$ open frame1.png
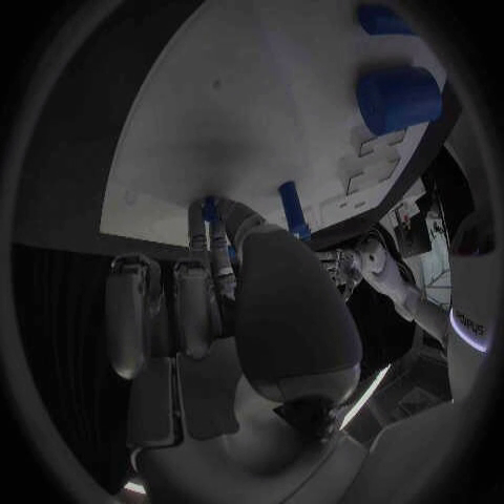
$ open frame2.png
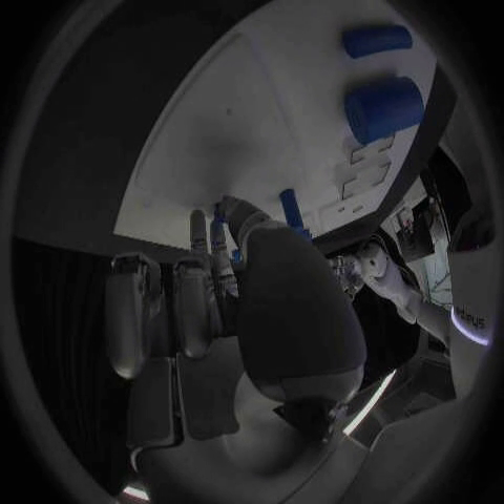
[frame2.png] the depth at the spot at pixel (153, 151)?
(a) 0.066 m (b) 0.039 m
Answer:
a
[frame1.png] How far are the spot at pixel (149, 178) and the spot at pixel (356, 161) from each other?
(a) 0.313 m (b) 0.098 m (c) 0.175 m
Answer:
c
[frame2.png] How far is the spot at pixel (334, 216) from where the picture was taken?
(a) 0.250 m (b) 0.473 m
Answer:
a
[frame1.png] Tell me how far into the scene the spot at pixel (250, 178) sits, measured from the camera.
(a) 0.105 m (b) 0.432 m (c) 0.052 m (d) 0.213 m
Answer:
a
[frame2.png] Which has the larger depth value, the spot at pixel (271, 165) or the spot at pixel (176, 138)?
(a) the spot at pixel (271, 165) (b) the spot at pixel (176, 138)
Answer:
a
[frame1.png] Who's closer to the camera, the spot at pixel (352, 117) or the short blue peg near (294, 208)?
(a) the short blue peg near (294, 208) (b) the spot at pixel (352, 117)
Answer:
b
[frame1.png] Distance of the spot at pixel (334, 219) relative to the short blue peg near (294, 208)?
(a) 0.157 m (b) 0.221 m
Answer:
b
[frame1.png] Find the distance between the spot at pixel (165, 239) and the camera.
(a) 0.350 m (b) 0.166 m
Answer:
b
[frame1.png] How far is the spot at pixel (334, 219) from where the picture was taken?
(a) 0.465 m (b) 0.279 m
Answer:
b
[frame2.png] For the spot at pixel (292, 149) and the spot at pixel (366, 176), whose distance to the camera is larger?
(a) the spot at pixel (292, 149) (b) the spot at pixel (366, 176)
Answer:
b
